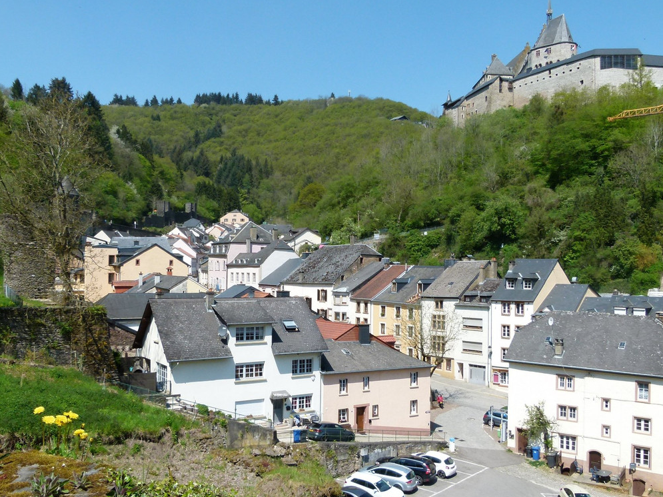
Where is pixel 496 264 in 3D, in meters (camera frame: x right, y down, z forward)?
(12.74, 1.26, 44.37)

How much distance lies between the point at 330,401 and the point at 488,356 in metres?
16.6

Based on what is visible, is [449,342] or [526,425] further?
[449,342]

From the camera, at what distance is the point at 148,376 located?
22641mm

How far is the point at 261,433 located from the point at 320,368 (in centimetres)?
839

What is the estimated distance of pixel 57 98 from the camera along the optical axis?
93.9ft

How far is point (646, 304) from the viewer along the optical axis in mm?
33720

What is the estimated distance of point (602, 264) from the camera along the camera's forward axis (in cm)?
4642

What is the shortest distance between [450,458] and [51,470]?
63.9 ft

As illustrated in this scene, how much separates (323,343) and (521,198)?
129ft

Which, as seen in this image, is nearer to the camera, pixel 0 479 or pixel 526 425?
pixel 0 479

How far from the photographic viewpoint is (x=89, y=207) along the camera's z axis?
2501cm

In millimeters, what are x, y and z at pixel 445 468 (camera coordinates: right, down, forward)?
(4641, 8946, 23534)

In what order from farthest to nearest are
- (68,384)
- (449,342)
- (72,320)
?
(449,342)
(72,320)
(68,384)

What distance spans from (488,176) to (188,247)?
37.5 meters

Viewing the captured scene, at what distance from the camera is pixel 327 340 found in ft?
98.1

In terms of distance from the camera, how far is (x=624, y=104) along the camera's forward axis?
6392 cm

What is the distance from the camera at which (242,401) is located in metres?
24.2

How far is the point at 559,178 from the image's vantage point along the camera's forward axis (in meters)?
61.9

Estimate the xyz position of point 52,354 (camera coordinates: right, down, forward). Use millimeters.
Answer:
(-9304, 3551, 18985)

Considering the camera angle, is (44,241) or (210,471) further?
(44,241)

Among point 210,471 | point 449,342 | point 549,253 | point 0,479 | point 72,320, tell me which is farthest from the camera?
point 549,253

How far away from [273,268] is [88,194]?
109 ft
